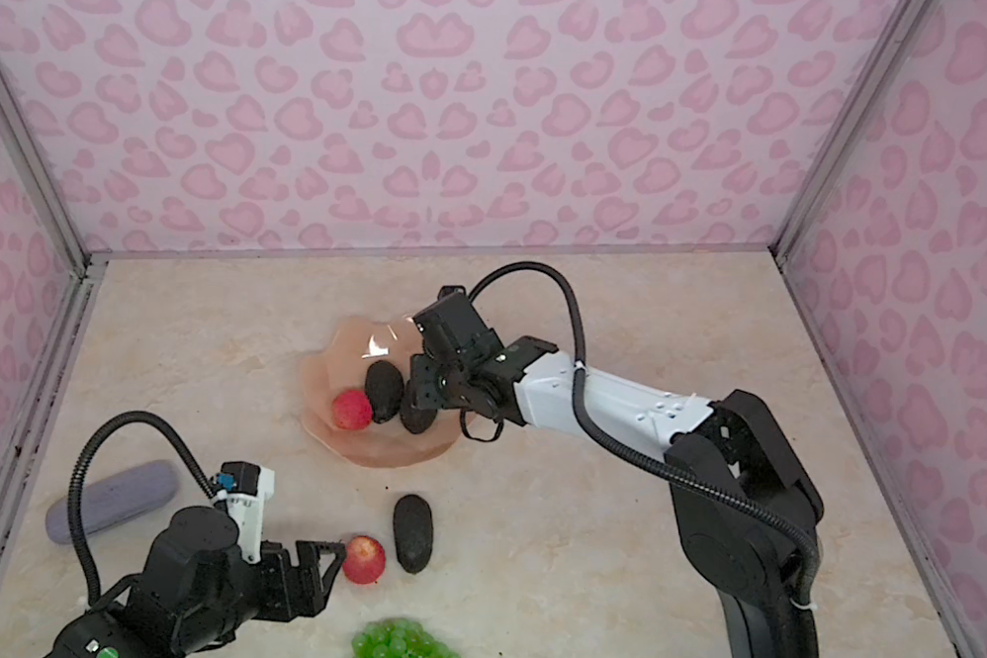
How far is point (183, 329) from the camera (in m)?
1.14
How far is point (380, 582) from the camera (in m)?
0.88
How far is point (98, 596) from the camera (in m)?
0.60
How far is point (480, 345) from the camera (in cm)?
76.3
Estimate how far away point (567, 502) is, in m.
0.95
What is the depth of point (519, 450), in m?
1.00
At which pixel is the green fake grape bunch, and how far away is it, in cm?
(395, 654), 79.4 cm
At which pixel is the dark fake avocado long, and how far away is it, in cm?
(385, 385), 102.5 cm
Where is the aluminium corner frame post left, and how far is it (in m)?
(46, 176), 1.132 m
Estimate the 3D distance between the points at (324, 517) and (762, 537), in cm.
54.6
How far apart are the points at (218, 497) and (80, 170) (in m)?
0.69
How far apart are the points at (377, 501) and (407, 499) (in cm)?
5.1
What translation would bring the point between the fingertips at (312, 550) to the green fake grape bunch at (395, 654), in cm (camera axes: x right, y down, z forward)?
8.8, 11.5, 1.2
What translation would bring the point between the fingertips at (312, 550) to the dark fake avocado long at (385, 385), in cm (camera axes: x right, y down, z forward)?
7.5, -15.2, 24.4
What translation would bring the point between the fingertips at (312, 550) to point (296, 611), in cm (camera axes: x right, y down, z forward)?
-0.3, 2.2, -10.4
